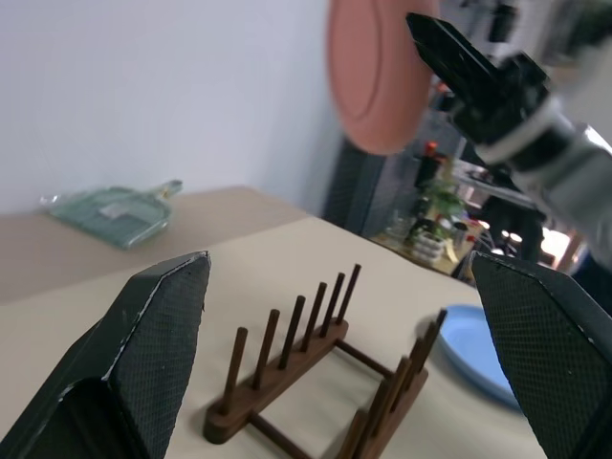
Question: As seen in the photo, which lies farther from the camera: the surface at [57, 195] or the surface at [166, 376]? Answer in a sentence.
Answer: Measured from the camera, the farther of the surface at [57, 195] and the surface at [166, 376] is the surface at [57, 195].

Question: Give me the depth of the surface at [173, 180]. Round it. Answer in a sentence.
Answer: Measured from the camera, the surface at [173, 180] is 0.73 m away.

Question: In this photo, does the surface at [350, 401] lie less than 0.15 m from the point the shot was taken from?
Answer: nope

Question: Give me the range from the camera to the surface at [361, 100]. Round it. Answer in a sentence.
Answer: From the viewpoint of this photo, the surface at [361, 100] is 0.34 m away.

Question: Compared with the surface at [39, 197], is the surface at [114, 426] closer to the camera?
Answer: yep

